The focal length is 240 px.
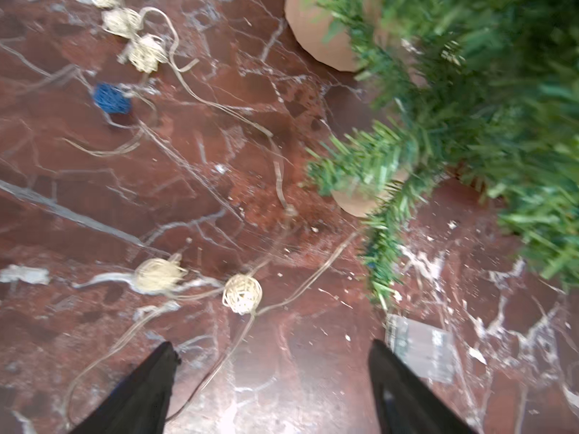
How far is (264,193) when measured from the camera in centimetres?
27.0

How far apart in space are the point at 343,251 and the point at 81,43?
0.351 m

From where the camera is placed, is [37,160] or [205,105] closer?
[37,160]

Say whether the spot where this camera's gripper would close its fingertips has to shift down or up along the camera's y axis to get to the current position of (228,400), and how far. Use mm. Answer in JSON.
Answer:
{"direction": "down", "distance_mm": 102}

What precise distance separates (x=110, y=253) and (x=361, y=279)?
0.261m

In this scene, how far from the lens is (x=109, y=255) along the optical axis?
0.660 ft

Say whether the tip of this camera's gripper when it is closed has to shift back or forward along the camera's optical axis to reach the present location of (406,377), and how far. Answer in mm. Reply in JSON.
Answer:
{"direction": "back", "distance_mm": 17}

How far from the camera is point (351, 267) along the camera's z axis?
0.291 m

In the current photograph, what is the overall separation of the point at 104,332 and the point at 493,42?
0.321 metres

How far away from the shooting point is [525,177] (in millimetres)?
119

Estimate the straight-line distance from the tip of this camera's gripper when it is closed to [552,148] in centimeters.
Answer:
13.9

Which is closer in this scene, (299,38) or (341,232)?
(341,232)

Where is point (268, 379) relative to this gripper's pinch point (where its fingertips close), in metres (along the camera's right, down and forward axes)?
(-0.013, 0.094, 0.134)

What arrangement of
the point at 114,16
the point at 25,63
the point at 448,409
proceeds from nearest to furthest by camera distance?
the point at 448,409 → the point at 25,63 → the point at 114,16

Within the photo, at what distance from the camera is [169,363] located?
0.086 meters

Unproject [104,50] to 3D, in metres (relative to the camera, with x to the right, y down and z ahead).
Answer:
(-0.196, -0.165, 0.239)

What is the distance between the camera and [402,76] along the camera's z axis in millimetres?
170

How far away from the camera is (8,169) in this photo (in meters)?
0.186

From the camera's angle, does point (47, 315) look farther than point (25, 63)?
No

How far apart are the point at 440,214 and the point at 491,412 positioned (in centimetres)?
23.3

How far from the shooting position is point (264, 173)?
27.6 cm

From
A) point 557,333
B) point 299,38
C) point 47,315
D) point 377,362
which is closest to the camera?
point 377,362

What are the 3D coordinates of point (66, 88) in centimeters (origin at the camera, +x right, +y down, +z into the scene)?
(-21.7, -11.7, 21.7)

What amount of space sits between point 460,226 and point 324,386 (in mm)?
287

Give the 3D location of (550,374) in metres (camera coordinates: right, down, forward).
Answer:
(0.361, 0.206, 0.371)

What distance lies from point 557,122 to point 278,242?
207 mm

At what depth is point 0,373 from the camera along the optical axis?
0.159 meters
